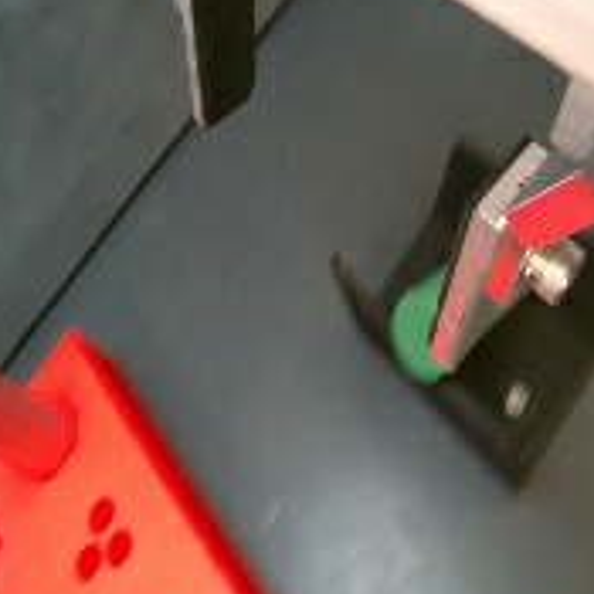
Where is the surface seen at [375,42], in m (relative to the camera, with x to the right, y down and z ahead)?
(0.062, -0.151, 0.422)

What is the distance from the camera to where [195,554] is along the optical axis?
28.1 cm

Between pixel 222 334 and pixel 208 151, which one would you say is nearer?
pixel 222 334

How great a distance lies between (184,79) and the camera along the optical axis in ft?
1.448

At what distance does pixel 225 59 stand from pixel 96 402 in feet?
0.730

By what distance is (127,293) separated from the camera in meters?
0.418

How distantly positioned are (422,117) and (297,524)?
23.0 centimetres

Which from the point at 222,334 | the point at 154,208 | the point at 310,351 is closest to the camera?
the point at 310,351

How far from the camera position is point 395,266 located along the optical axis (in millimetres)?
355

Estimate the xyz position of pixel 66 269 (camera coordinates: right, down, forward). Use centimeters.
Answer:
(-18.9, -1.7, 43.2)

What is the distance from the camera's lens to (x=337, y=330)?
353mm

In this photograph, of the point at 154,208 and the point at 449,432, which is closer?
the point at 449,432

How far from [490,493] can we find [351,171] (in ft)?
0.627

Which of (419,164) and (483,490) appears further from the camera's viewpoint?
(419,164)

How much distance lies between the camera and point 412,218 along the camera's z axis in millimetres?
363

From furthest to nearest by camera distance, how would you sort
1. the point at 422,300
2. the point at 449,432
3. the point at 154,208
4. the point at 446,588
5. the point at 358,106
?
the point at 154,208 > the point at 358,106 > the point at 449,432 > the point at 446,588 > the point at 422,300

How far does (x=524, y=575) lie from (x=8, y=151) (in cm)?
41.6

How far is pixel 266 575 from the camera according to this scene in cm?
31.6

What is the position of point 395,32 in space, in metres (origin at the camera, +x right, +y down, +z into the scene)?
(0.077, -0.156, 0.419)

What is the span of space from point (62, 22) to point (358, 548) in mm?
360

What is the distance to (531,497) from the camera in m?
0.287

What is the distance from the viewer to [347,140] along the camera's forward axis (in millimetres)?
400

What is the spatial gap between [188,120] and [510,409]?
305 millimetres
